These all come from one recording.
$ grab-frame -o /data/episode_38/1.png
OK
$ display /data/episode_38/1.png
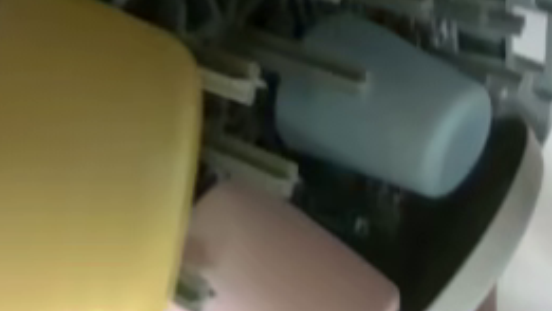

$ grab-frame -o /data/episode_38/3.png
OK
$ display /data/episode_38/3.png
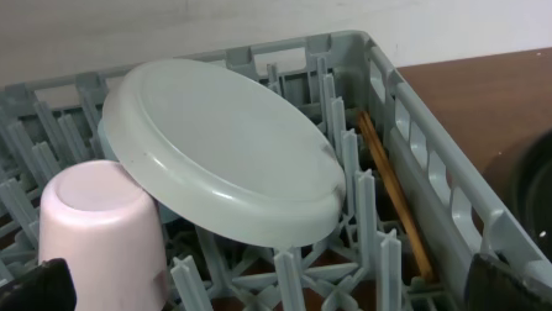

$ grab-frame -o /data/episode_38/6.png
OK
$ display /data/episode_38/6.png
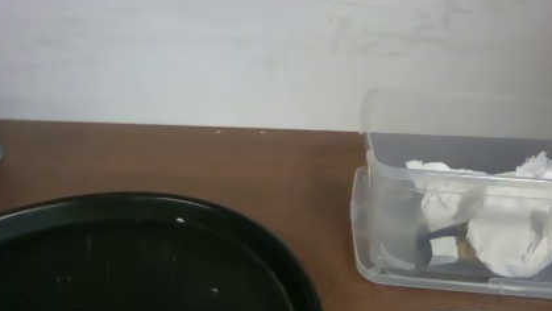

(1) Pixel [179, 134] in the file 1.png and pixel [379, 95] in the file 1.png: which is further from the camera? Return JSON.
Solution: {"value": "pixel [379, 95] in the file 1.png"}
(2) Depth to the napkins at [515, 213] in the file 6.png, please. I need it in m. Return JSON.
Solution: {"value_m": 0.293}
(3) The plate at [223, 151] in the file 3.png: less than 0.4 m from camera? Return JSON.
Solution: {"value": true}
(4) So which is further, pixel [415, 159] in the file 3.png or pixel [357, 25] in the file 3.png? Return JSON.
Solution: {"value": "pixel [357, 25] in the file 3.png"}
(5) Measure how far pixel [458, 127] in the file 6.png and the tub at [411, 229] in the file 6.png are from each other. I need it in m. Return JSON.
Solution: {"value_m": 0.190}
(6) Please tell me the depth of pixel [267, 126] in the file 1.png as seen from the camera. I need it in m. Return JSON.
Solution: {"value_m": 0.348}
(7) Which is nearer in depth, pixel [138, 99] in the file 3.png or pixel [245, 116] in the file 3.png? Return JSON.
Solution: {"value": "pixel [138, 99] in the file 3.png"}
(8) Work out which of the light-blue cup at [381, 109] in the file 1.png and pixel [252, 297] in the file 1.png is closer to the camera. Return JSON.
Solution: {"value": "pixel [252, 297] in the file 1.png"}
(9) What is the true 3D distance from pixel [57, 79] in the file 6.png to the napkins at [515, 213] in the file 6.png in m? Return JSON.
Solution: {"value_m": 0.612}
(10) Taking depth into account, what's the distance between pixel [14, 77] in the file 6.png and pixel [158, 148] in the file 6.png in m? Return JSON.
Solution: {"value_m": 0.248}
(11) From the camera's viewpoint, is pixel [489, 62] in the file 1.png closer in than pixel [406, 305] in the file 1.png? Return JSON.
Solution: {"value": false}
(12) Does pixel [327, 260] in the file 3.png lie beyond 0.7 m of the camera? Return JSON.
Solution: {"value": false}
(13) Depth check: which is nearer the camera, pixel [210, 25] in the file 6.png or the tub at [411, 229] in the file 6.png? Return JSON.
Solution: {"value": "tub at [411, 229] in the file 6.png"}
